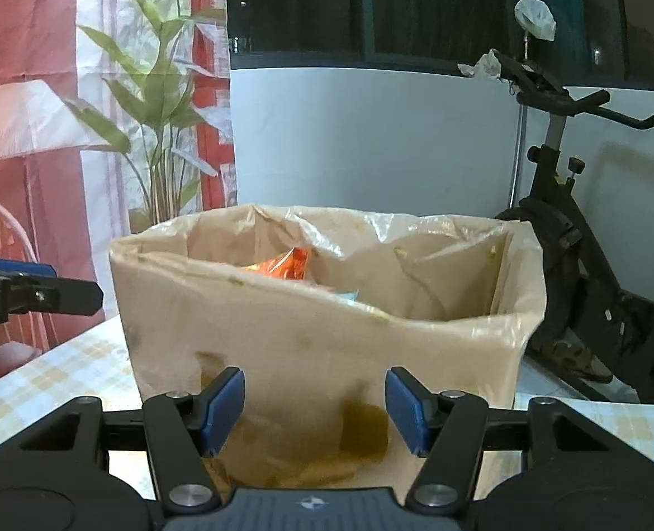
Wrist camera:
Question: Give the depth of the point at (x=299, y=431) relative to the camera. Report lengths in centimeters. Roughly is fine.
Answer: About 23 cm

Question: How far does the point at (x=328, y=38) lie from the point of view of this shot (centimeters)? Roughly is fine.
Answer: About 135 cm

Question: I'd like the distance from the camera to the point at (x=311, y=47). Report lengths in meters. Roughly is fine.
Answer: About 1.34 m

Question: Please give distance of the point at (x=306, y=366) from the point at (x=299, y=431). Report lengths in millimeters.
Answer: About 50 mm

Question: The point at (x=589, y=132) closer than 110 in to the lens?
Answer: Yes

